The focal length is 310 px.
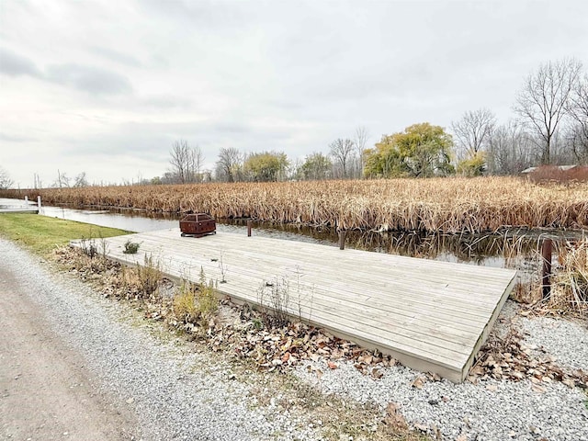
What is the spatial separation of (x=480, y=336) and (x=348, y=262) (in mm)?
2243

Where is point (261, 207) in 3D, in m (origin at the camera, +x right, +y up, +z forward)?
(-1.24, 0.50, 11.88)

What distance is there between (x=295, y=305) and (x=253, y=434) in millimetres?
1362

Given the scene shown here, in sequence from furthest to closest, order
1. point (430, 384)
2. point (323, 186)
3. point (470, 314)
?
1. point (323, 186)
2. point (470, 314)
3. point (430, 384)

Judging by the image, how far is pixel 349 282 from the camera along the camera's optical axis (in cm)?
362

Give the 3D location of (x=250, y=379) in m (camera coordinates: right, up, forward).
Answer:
(-0.31, -1.14, 2.24)

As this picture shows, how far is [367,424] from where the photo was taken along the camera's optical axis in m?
1.78

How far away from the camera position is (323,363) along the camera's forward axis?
7.86 feet

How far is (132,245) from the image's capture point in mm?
5352

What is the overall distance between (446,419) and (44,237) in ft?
29.2

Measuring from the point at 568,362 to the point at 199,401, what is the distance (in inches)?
107

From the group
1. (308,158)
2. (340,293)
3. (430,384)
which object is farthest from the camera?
(308,158)

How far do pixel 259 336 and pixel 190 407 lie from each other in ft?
2.92

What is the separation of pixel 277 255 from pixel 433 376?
10.2 feet

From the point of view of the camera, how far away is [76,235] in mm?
7891

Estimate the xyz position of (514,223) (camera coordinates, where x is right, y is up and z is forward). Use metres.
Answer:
(6.06, -0.09, 8.59)

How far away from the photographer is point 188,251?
5.38 m

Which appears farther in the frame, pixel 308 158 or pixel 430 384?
pixel 308 158

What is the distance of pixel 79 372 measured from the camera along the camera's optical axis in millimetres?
2352

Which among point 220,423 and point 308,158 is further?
point 308,158

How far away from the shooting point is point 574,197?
849cm

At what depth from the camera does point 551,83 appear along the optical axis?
24.6m

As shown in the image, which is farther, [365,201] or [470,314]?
[365,201]
